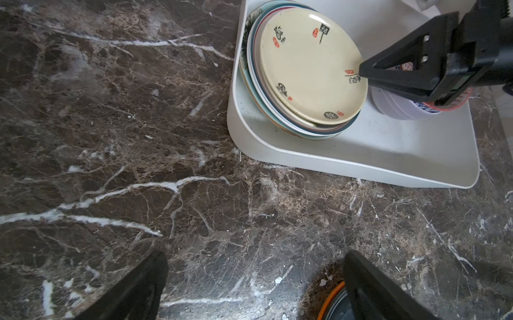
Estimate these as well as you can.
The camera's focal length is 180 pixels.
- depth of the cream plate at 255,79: 0.212 m
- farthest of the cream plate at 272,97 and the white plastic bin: The white plastic bin
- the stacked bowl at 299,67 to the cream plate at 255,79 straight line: 0.065 m
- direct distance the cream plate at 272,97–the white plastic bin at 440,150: 0.303 m
